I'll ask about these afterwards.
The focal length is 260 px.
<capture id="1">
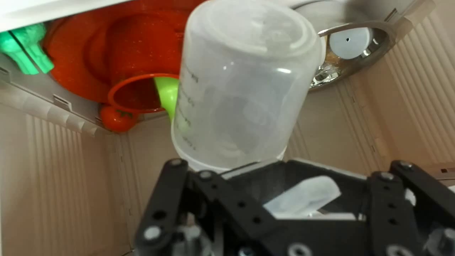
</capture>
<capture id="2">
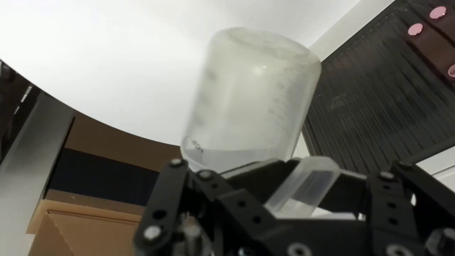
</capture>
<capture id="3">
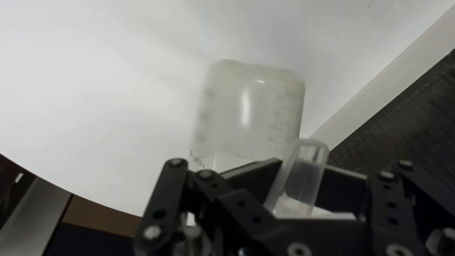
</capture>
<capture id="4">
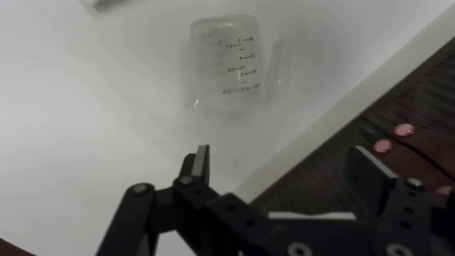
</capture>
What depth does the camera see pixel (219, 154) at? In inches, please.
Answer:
14.3 in
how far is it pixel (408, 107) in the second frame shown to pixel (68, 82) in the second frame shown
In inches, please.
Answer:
19.9 in
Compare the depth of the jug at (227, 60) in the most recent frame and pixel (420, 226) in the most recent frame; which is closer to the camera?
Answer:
Pixel (420, 226) in the most recent frame
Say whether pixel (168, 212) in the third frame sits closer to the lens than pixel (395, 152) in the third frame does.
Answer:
Yes
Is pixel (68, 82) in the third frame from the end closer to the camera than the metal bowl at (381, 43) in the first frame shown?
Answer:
No
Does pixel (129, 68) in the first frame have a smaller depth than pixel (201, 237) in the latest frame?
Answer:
No
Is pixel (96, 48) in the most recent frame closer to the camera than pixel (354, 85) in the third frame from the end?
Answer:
Yes
